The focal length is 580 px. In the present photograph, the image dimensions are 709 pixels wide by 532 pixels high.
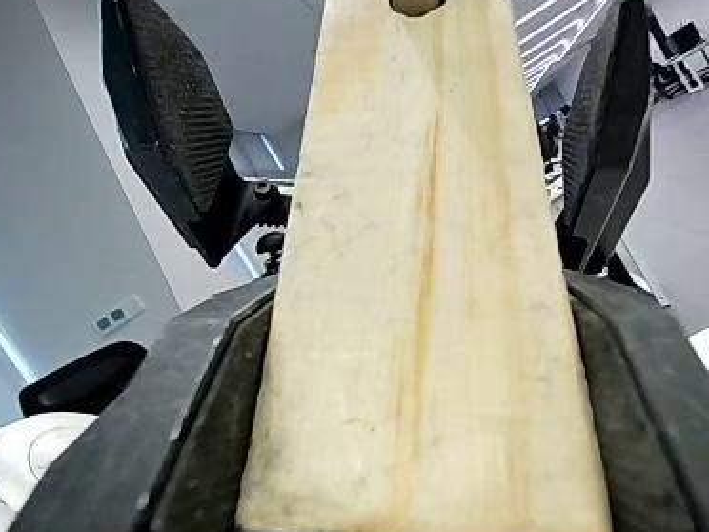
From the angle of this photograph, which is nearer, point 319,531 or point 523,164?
point 319,531

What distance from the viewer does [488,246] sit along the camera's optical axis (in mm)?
81

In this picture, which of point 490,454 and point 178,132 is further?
point 178,132

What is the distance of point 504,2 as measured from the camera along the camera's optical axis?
107mm

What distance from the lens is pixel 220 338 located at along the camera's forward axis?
0.070 metres

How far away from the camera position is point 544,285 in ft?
0.249

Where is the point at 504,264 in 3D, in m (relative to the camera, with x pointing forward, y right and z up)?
(0.079, 0.021, 0.000)

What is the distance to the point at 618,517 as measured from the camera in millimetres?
59

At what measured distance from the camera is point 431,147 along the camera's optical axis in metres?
0.092

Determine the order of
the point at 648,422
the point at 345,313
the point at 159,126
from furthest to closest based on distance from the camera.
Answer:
1. the point at 159,126
2. the point at 345,313
3. the point at 648,422

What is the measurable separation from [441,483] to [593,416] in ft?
0.065

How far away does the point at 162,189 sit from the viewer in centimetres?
13.4

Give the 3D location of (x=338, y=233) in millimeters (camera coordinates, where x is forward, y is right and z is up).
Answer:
(86, -2, 5)

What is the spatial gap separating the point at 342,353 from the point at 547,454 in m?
0.028

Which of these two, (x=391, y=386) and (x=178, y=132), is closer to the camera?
(x=391, y=386)

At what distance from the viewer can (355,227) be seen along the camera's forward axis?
0.283 ft

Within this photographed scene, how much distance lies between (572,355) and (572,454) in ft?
0.040

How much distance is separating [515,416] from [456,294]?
0.71 inches

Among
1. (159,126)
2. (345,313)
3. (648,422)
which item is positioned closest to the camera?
(648,422)

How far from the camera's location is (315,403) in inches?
2.87

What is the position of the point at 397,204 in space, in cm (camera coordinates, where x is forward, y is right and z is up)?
(8.7, 0.7, 0.9)

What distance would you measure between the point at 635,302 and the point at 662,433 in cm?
2.2
